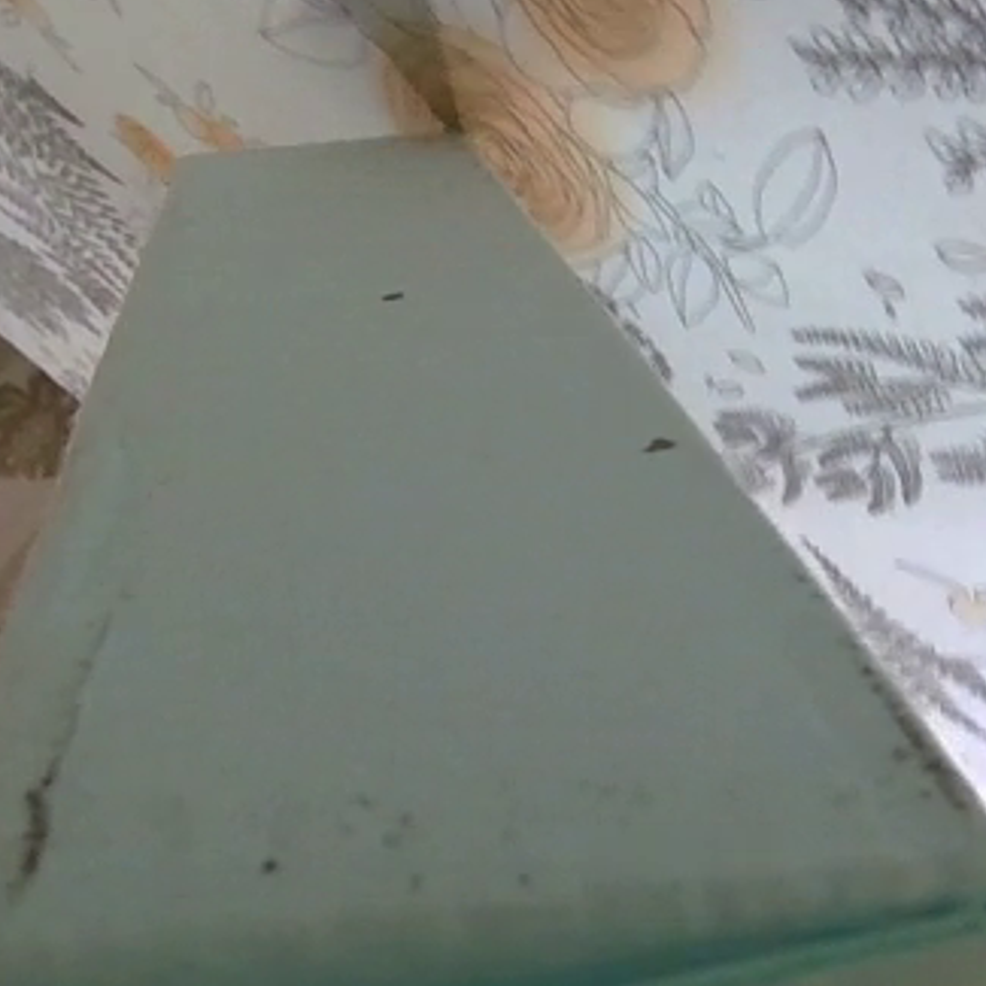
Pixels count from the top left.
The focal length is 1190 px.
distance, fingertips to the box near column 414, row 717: 47 mm
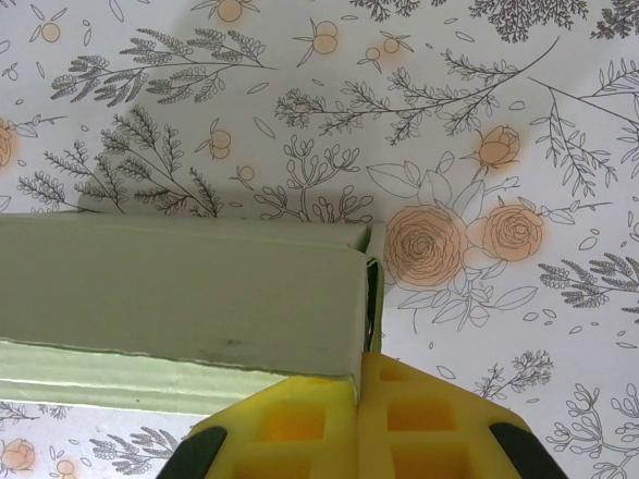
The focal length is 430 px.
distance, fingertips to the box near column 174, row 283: 45 mm
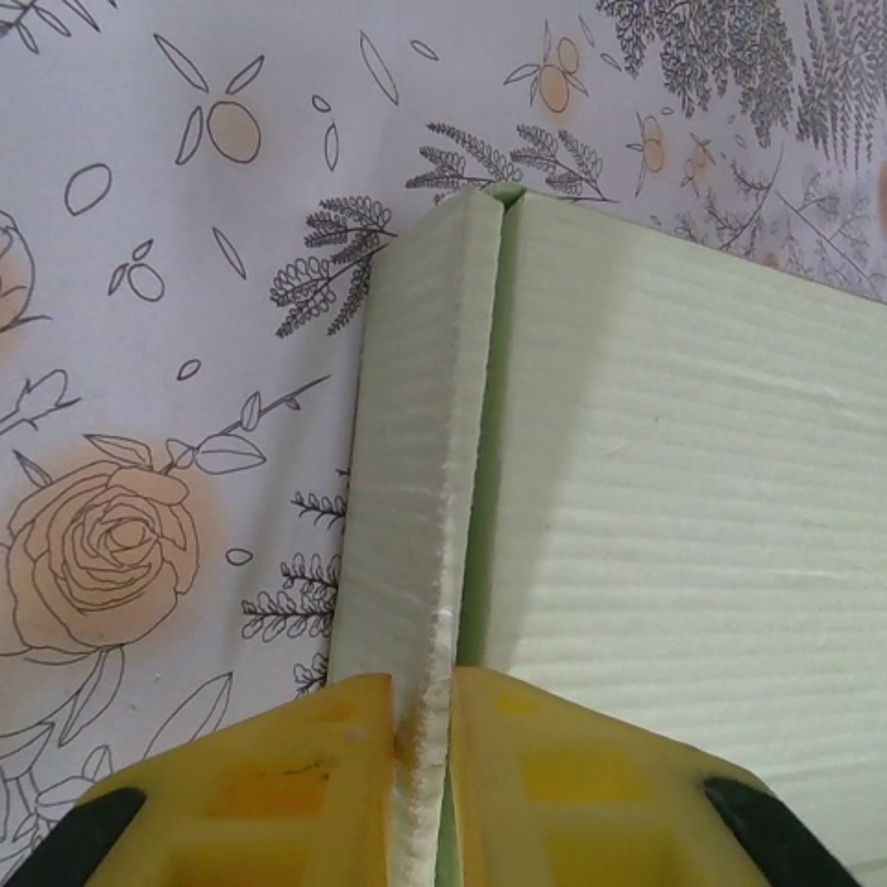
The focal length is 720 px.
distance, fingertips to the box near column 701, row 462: 60 mm
